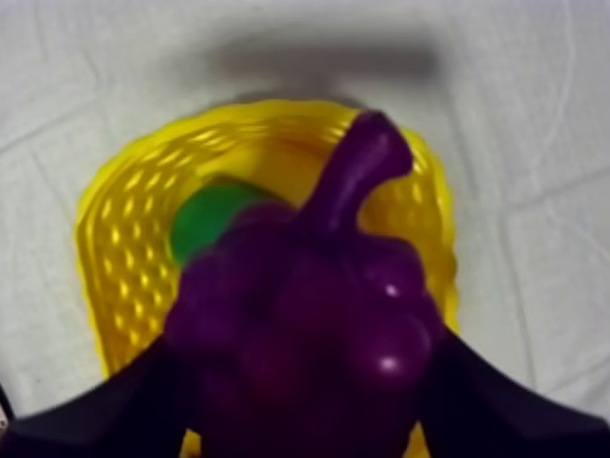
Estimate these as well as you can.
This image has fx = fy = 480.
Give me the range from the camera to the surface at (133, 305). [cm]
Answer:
It's roughly 24.5 cm from the lens.
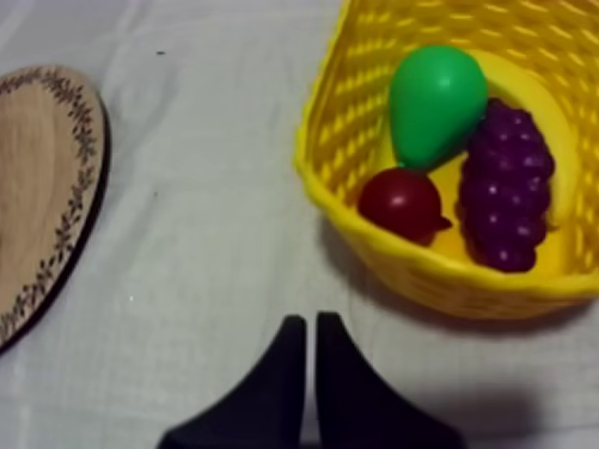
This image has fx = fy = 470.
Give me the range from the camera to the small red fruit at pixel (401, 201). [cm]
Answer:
It's roughly 24.3 cm from the lens.
